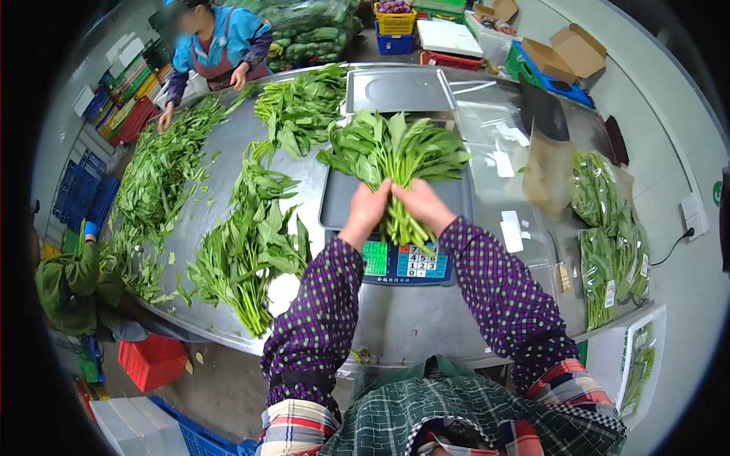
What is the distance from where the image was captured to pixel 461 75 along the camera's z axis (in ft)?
2.905

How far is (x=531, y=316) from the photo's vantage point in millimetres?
242

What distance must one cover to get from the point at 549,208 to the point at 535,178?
4.55 inches

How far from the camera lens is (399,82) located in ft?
2.275

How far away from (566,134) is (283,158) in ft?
3.833

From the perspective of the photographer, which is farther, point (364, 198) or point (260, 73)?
point (260, 73)

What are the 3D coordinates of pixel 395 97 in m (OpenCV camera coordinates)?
(0.035, -0.395, 0.674)

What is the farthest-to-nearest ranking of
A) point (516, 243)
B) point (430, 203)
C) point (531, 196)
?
point (531, 196) → point (516, 243) → point (430, 203)

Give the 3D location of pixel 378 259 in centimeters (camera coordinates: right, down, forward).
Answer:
(-1.4, 8.6, 52.3)

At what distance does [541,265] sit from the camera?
22.54 inches

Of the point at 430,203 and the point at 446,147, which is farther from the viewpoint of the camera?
the point at 446,147

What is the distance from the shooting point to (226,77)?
0.780 m

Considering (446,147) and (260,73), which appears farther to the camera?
(260,73)

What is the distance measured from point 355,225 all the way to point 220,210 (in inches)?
22.85

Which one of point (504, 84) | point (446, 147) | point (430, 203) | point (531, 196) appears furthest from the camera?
point (504, 84)

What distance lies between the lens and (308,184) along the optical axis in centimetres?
66.6

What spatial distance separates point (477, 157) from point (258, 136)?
31.79 inches

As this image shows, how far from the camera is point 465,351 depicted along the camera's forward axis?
1.642ft

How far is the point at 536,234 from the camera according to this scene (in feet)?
2.039

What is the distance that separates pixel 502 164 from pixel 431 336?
22.41 inches

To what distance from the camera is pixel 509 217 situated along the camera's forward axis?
63.3cm

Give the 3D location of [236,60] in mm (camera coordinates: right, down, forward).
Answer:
(-719, -781, 760)

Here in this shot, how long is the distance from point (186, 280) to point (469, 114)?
1172mm
